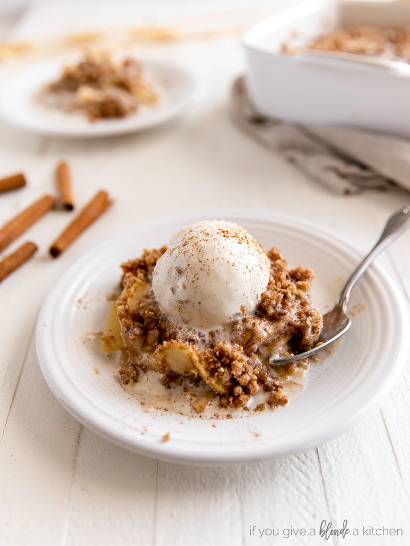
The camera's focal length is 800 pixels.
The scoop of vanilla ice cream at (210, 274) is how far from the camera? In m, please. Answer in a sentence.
The scoop of vanilla ice cream at (210, 274) sits about 0.382 metres away.
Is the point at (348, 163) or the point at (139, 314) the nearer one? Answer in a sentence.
The point at (139, 314) sits closer.
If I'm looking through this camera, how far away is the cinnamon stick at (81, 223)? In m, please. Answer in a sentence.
It's 0.516 metres away.
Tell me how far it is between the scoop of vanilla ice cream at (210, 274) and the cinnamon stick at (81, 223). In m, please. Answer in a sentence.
The distance is about 0.160 metres.
